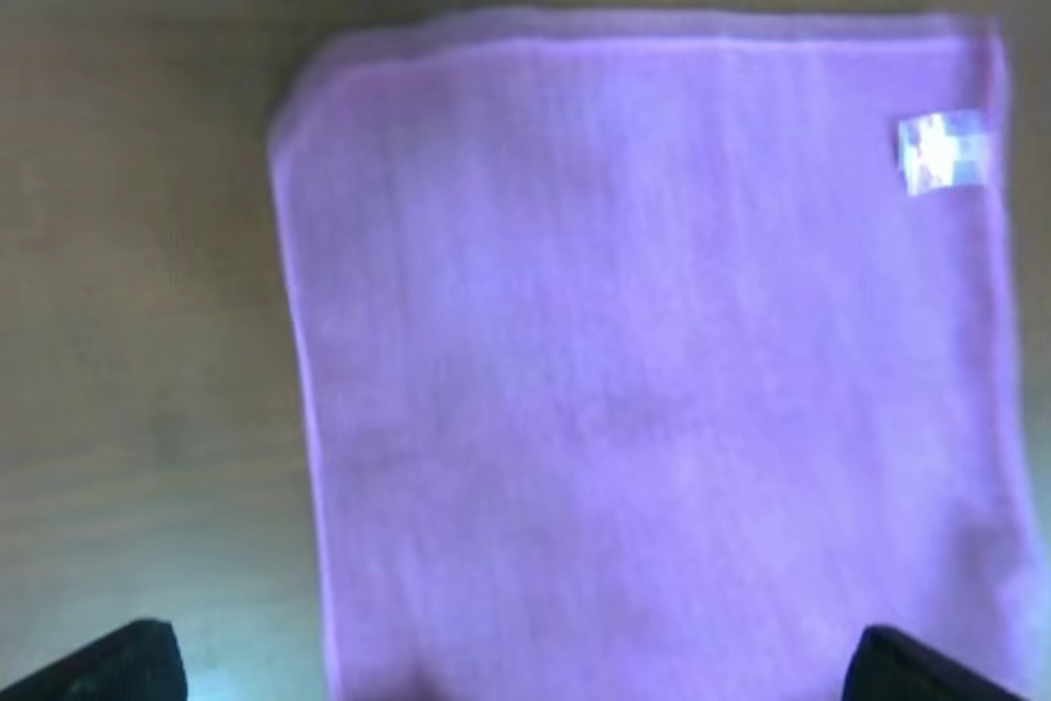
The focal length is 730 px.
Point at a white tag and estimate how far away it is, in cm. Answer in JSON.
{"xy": [945, 157], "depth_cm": 33.0}
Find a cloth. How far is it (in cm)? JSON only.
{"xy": [652, 331], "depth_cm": 28.7}
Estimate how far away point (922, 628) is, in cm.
34.0
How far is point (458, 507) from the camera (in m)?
0.265
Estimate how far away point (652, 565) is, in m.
0.292
